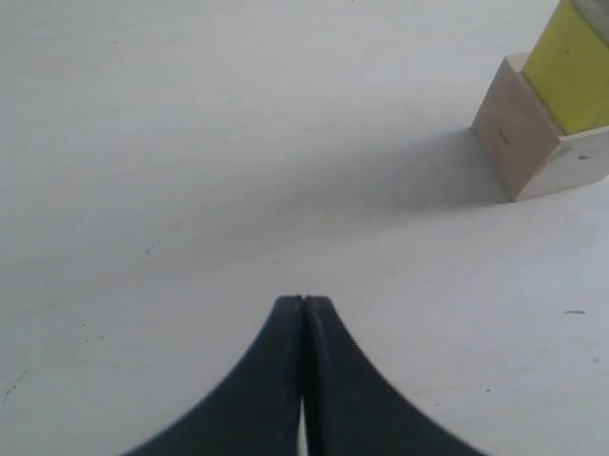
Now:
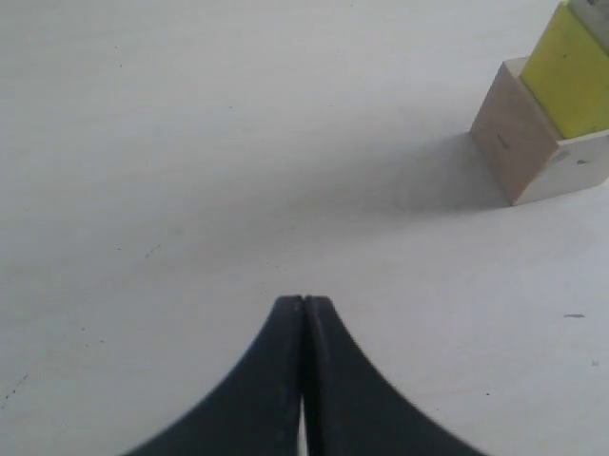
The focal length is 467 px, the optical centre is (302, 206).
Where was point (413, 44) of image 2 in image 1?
[414, 39]
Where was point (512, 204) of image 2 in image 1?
[513, 200]
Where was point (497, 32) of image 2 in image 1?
[498, 28]
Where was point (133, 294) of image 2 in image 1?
[133, 290]
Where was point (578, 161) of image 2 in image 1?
[579, 157]
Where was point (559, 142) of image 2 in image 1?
[560, 138]
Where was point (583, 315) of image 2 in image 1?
[584, 312]
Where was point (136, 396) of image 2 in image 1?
[136, 392]
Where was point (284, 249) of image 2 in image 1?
[285, 245]
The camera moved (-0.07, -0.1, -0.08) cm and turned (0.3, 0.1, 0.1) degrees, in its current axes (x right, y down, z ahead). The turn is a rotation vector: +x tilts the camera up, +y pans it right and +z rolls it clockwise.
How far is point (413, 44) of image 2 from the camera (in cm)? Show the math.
Same point in image 1: (414, 39)
Lens distortion: small
Without the rotation = (414, 39) rotated by (-0.3, -0.1, -0.1) degrees = (413, 42)
Parallax in y = 42 - 44 = -2 px, too small to triangulate
Depth by eye: about 46.4 cm
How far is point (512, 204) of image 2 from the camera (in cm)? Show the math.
Same point in image 1: (513, 200)
Lens distortion: small
Without the rotation = (513, 200) rotated by (-0.3, -0.1, -0.1) degrees = (512, 202)
Parallax in y = 202 - 204 = -2 px, too small to triangulate
Depth by eye: about 37.0 cm
